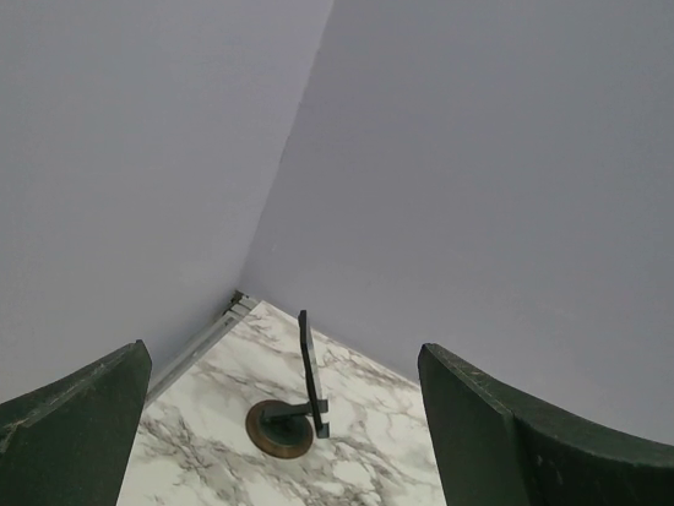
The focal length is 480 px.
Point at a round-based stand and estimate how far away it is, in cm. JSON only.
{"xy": [282, 438], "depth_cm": 61.7}
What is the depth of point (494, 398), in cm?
9.7
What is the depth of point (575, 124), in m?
0.608
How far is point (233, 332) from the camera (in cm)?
77.1
